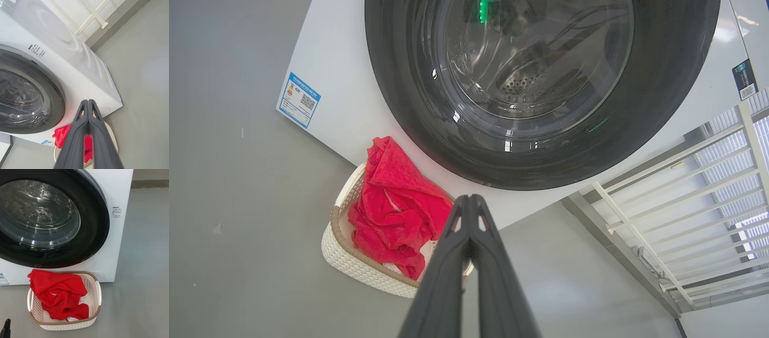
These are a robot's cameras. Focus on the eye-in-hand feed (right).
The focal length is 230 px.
Depth-wise, which is further back, the white railing seen at (x=685, y=188) or the surface at (x=452, y=13)?
A) the surface at (x=452, y=13)
B) the white railing seen at (x=685, y=188)
B
How do the surface at (x=310, y=127) and the perforated steel drum seen at (x=520, y=86) compare, which is closer to the camera?
A) the perforated steel drum seen at (x=520, y=86)
B) the surface at (x=310, y=127)
A
Camera distance of the surface at (x=508, y=163)?
A) 56.2 inches
B) 98.9 inches
C) 18.1 inches
D) 31.9 inches
C
depth from camera for the surface at (x=240, y=272)
A) 13.0 inches
B) 27.7 inches
A
Which is nearer in depth, the surface at (x=685, y=124) or the surface at (x=303, y=142)?
A) the surface at (x=303, y=142)
B) the surface at (x=685, y=124)
B
From this vantage point, how far off is the surface at (x=337, y=27)?
A) 24.0 inches
B) 14.0 inches
B
